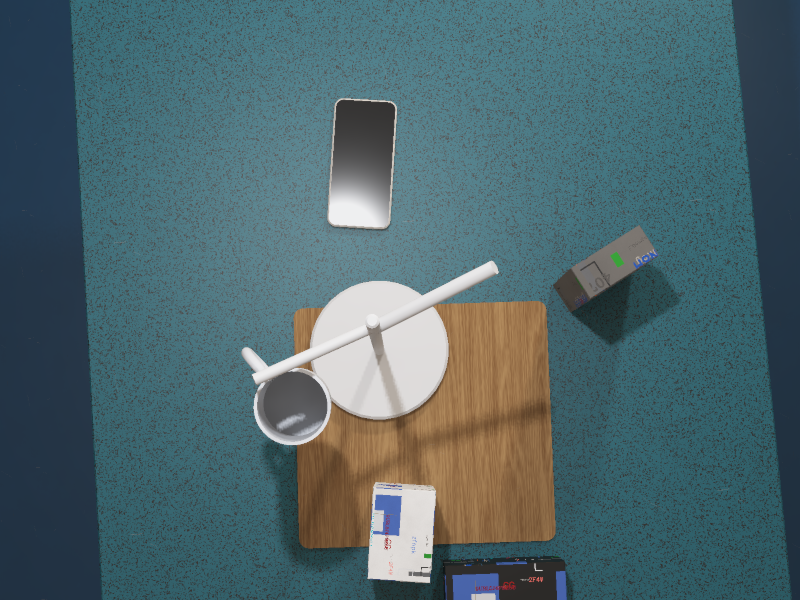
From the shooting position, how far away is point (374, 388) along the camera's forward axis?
1.60 meters

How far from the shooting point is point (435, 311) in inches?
63.51

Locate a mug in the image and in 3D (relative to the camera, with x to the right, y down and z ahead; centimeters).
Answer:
(290,403), at (-10.8, 10.2, 137.9)

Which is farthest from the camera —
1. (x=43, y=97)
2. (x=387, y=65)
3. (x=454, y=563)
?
(x=43, y=97)

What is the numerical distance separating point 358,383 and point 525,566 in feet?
0.92

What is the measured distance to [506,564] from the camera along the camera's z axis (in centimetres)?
152.8

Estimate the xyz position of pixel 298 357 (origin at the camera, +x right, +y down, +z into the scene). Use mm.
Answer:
(-90, 51, 1238)

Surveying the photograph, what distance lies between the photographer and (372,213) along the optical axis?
163.1 centimetres

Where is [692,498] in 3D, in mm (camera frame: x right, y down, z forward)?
(336, 228, 1608)

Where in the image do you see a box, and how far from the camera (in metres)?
(605, 268), 1.461 metres

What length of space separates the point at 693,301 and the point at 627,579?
32.9 centimetres

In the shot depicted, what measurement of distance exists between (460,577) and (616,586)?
0.20m

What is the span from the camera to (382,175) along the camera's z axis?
1635mm

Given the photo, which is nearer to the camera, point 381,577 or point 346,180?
point 381,577

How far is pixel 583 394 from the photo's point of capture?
63.76 inches

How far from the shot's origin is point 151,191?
164.2 cm

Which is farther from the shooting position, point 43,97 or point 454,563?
point 43,97

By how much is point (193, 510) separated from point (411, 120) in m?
0.52

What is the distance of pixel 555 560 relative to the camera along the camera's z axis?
1.55 metres
